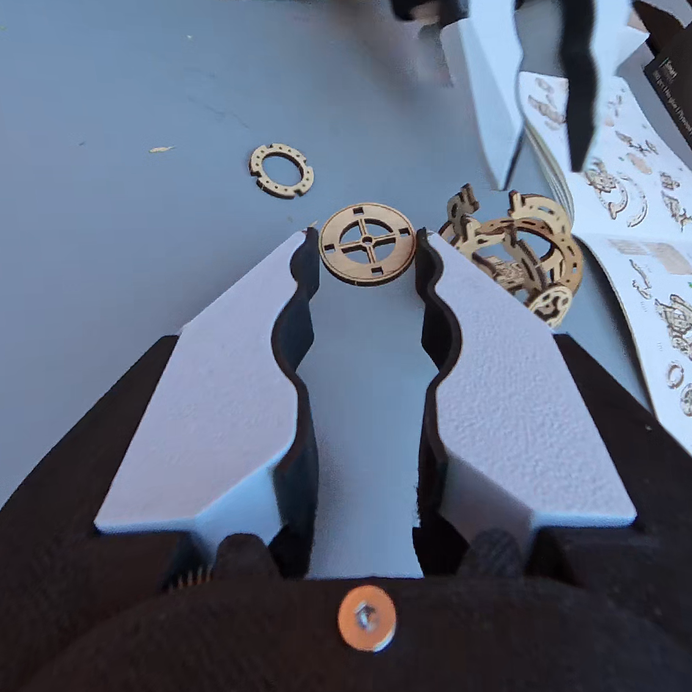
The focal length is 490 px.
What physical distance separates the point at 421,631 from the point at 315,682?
11 mm

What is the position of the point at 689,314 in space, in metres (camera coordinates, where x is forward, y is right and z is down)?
(0.252, 0.184, -0.019)

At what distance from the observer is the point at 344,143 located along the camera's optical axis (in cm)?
21.4

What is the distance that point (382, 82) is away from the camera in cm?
24.0

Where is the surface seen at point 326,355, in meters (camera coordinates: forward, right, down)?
(0.174, -0.006, 0.001)

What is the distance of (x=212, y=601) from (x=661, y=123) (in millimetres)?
452

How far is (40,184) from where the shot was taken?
0.512 feet

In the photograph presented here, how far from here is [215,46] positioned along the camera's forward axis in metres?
0.204

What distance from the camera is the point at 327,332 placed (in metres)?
0.178

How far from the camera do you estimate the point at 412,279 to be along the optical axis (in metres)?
0.201

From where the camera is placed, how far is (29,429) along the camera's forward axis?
13.5 cm

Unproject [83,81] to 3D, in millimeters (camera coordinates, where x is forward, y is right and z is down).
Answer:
(174, -96, -98)

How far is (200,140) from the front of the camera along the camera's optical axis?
184 mm

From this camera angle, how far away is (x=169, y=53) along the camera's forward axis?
0.193 meters

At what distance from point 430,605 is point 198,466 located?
3.7cm

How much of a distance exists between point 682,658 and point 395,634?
28 mm
